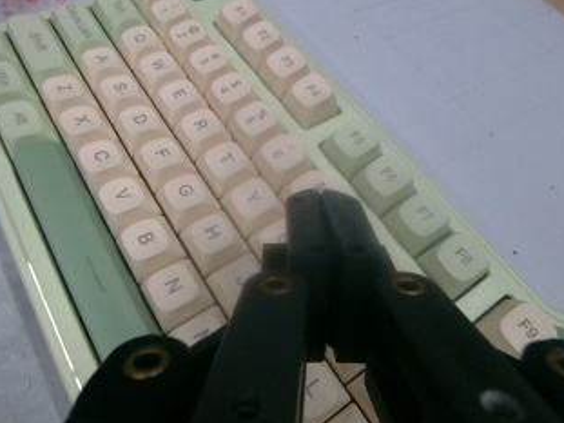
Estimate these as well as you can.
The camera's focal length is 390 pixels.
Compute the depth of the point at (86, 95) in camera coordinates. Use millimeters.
157mm

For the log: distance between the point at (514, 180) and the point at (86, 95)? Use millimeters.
206mm

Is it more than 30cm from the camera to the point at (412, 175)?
no

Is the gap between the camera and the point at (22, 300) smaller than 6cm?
no

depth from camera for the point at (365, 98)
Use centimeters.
22.0cm

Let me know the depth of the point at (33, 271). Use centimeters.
12.8cm

